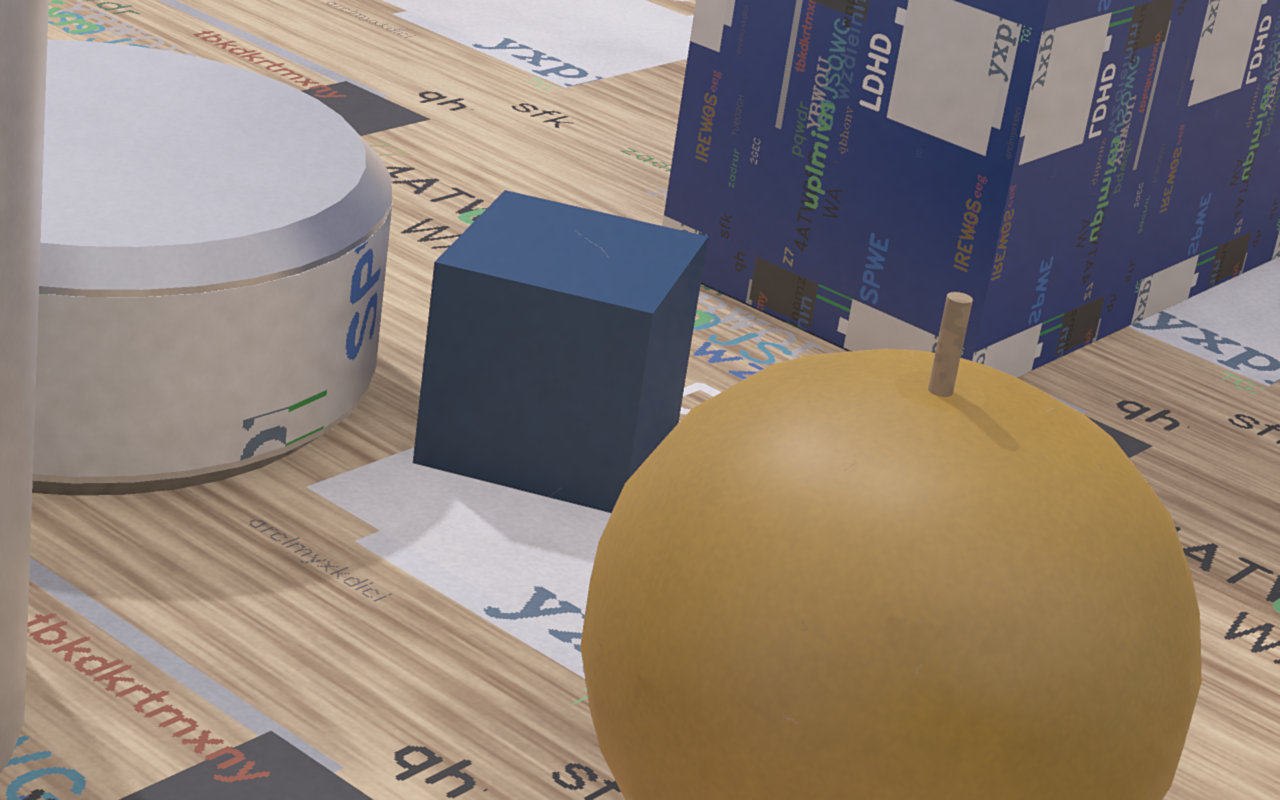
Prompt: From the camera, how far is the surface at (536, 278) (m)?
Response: 0.332 m.

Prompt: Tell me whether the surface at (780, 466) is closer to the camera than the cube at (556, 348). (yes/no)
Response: Yes.

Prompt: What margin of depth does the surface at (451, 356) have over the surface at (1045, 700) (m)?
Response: 0.105 m.

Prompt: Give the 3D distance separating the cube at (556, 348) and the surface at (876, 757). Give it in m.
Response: 0.114 m.

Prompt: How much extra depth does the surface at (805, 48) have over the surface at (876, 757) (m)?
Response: 0.157 m.

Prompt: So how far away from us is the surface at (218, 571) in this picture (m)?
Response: 0.313 m.

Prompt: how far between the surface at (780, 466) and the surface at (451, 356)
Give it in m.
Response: 0.105 m.

